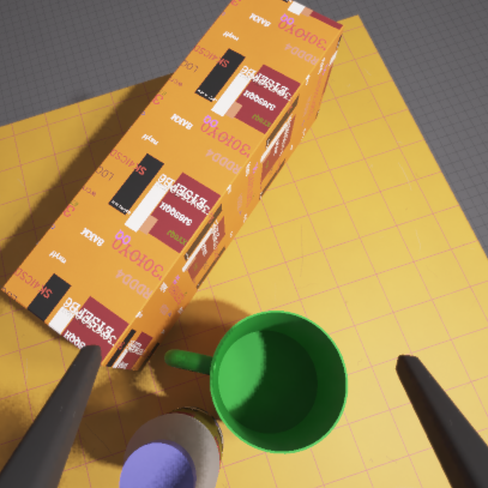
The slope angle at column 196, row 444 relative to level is 69 deg.
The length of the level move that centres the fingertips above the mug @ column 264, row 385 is 1.9 centimeters.
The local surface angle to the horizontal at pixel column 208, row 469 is 69 deg.
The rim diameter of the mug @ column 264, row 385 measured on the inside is 6.9 centimeters.
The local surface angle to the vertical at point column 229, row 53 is 90 deg.
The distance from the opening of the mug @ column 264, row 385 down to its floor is 8.7 centimeters.
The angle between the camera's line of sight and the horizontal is 74 deg.
